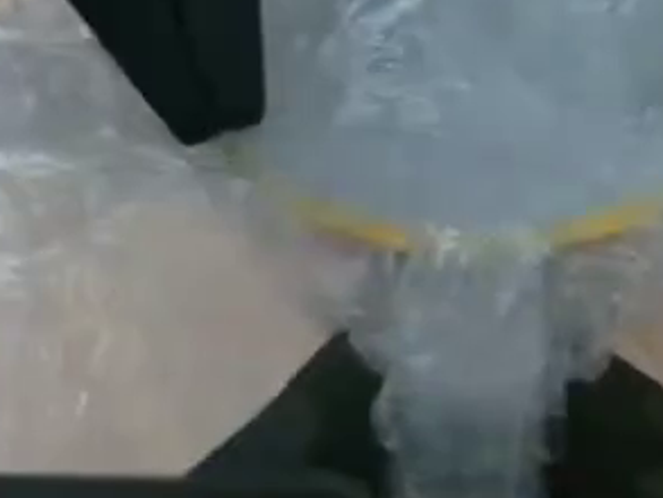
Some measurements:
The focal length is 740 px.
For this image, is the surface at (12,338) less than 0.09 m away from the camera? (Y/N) N
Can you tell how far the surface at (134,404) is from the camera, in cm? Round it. 18 cm or so.
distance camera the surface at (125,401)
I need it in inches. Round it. It's about 7 in away.
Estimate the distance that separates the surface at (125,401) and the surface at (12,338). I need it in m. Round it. I'd say 0.03 m.
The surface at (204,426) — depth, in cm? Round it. Somewhere near 18 cm.
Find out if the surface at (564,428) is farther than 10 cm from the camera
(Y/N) N
